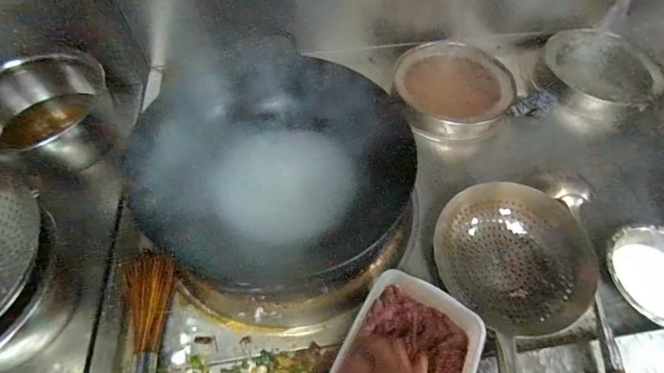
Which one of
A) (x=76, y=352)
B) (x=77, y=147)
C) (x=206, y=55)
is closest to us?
(x=76, y=352)

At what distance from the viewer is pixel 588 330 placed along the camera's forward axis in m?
0.651

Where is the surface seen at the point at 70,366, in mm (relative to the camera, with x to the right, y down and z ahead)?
(-421, 288, 597)

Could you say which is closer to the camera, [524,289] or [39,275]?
[39,275]

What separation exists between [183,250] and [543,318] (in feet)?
2.030

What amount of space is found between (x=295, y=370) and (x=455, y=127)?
2.088ft

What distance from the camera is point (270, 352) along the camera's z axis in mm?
642

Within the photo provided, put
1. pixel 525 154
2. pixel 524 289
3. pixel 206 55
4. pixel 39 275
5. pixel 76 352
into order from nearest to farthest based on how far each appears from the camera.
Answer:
pixel 39 275, pixel 76 352, pixel 524 289, pixel 525 154, pixel 206 55

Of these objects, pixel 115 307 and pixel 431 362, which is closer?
pixel 431 362

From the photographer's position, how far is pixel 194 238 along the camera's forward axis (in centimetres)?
61.4

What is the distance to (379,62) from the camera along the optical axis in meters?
1.049

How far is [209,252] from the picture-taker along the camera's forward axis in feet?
2.019

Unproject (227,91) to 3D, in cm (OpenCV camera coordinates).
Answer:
(-19.7, -18.0, 68.8)

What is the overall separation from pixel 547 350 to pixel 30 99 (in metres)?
1.088

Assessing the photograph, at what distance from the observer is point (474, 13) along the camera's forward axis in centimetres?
105.7

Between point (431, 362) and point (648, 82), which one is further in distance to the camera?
point (648, 82)

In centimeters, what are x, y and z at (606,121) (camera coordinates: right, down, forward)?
(64.0, -15.2, 85.9)

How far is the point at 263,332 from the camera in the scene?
655 millimetres

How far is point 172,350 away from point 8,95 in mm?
600

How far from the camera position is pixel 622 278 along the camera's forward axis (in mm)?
660

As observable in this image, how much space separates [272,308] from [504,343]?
0.377 meters

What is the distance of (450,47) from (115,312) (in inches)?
38.32

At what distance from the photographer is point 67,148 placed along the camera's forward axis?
738 mm
